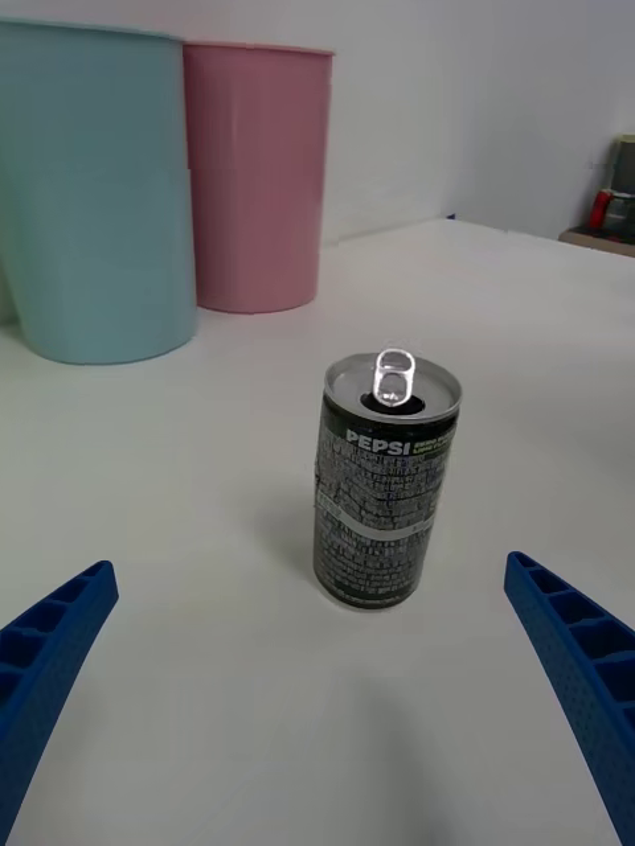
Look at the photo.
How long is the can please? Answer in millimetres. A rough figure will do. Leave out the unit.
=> 116
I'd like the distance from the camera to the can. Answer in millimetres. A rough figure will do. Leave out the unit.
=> 193
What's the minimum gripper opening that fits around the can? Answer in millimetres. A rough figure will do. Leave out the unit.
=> 51
